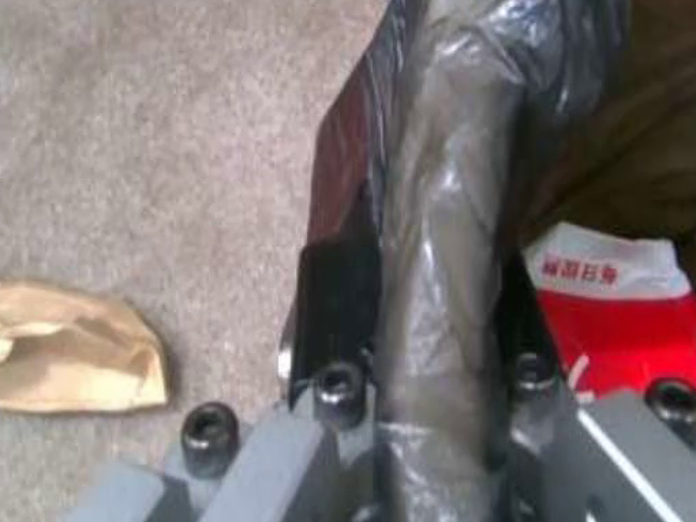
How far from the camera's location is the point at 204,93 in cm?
64.1

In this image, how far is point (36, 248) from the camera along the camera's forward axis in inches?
22.97

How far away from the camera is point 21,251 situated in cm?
58.3

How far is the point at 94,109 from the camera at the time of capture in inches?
25.30

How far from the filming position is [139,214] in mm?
590

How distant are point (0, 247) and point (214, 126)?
20.4 cm

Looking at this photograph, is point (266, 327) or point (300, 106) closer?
point (266, 327)

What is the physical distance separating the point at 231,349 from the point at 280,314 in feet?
0.143

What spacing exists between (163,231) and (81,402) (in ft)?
0.432

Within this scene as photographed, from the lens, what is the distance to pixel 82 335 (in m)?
0.492

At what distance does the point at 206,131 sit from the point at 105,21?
173 mm

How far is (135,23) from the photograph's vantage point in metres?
0.686

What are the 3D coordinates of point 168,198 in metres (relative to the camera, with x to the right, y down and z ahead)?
(-0.160, -0.042, 0.595)

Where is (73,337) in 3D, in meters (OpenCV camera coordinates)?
(-0.202, 0.042, 0.492)

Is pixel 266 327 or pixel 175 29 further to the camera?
pixel 175 29

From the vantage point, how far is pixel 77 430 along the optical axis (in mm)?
515

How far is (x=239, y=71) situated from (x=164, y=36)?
9.3cm

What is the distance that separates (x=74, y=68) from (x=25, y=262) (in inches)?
6.73

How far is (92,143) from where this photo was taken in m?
0.626

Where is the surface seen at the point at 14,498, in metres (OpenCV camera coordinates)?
(-0.245, 0.130, 0.496)
